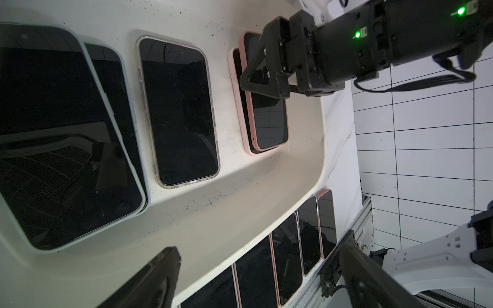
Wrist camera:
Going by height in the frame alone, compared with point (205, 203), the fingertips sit lower.
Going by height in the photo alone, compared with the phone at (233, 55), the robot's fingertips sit lower.
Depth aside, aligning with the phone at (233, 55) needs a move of 1 inch left and 4 inches up.
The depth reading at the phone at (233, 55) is 10 inches.
